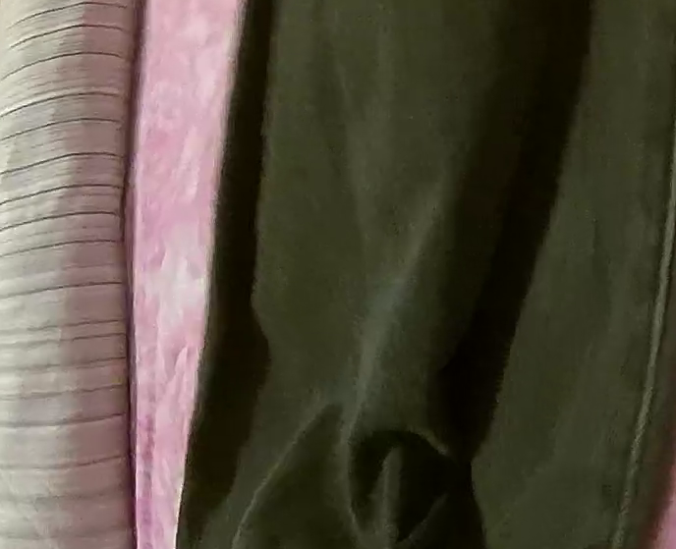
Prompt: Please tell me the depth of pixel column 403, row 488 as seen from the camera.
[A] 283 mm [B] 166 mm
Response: B

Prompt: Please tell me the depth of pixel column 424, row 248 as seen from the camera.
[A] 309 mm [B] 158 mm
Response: B

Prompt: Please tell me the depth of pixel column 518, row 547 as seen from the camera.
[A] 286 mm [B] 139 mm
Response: B

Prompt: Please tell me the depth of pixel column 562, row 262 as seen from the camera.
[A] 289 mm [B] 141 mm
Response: B

